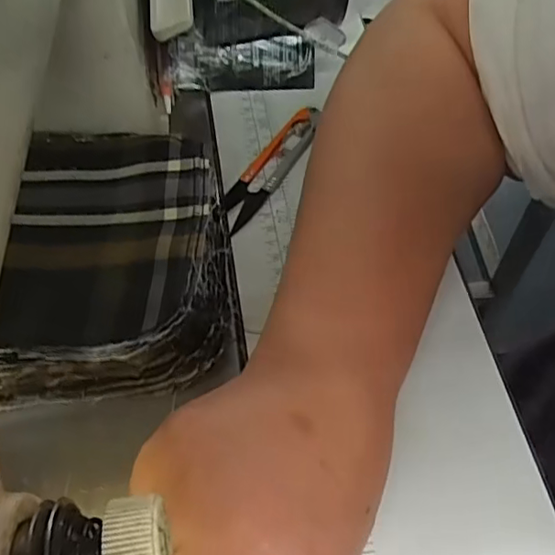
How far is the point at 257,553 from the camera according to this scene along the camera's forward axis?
173 millimetres

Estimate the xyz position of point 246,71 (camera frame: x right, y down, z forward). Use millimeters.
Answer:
(-19, -130, 368)

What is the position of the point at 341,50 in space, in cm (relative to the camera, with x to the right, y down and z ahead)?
(4.0, -14.1, 36.1)

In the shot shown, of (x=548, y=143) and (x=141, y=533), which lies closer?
(x=141, y=533)

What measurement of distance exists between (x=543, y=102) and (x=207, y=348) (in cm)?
18.7

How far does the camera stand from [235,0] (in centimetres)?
32.9

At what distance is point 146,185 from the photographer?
28.0 centimetres

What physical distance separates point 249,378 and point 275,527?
0.06m

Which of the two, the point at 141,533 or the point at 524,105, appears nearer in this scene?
the point at 141,533

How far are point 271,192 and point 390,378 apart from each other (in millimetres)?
141

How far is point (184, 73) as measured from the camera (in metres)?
0.36

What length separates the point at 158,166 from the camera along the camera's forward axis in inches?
11.15

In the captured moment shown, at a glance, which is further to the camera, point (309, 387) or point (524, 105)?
point (524, 105)

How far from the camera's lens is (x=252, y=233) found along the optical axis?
0.32 meters

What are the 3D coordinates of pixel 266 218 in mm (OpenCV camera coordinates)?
(-6, -33, 326)

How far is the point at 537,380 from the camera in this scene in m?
0.42

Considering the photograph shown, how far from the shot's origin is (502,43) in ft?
0.95

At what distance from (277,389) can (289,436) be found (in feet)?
0.07

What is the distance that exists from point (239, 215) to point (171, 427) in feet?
0.51

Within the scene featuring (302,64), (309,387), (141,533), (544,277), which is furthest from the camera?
(544,277)

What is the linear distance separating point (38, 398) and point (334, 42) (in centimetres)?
25.7

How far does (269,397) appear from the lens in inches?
8.31

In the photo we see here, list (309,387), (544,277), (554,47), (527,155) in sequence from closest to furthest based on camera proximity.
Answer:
(309,387) < (554,47) < (527,155) < (544,277)
